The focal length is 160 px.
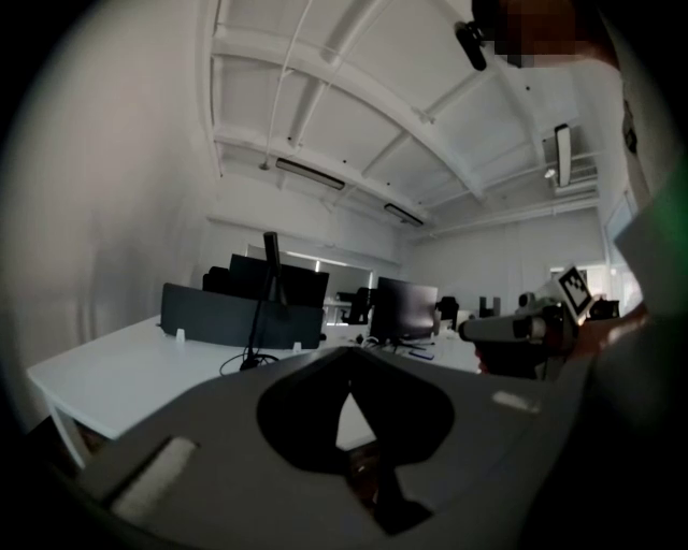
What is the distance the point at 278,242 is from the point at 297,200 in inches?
45.25

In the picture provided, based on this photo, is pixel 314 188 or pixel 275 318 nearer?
pixel 275 318

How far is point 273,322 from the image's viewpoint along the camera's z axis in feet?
2.505

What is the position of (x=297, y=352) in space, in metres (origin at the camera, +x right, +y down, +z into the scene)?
(-0.258, 0.436, 0.790)

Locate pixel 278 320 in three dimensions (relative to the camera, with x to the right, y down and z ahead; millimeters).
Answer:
(-342, 255, 776)

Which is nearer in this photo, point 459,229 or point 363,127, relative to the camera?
point 363,127

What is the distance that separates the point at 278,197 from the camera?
3525mm

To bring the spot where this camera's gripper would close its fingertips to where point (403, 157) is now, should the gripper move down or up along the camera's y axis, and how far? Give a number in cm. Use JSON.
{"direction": "up", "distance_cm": 213.2}

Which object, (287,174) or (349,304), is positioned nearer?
(287,174)

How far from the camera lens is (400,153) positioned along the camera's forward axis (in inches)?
96.06

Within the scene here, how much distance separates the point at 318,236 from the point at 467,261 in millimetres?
3689

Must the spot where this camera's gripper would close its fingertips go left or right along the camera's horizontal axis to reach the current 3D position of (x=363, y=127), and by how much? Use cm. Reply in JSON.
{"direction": "right", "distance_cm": 27.6}

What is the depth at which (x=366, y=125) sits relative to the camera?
203.4 centimetres

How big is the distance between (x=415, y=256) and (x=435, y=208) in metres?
1.535

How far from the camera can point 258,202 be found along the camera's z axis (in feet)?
10.744

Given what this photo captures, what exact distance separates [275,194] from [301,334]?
3.712 meters

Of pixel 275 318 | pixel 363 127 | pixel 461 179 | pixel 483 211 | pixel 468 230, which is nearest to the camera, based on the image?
pixel 275 318

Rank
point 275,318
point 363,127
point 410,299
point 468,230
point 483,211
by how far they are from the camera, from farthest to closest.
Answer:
point 468,230
point 483,211
point 363,127
point 410,299
point 275,318

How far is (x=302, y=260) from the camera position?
383.8 cm

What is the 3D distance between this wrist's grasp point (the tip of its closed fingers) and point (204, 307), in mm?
846

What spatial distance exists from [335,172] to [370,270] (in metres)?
2.748

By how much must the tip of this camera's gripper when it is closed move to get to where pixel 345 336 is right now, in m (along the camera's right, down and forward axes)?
(-0.011, 0.469, 1.121)

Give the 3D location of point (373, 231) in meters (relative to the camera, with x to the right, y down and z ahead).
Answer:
(0.820, -1.175, 4.716)

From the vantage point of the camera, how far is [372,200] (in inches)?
153.59

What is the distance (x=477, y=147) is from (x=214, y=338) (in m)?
3.983

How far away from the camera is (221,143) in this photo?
2.127 metres

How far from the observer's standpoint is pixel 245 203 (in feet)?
10.260
